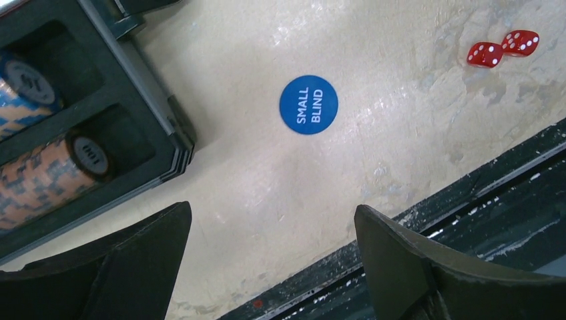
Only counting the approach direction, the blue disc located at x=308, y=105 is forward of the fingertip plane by 0.113 meters.
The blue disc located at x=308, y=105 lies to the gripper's right.
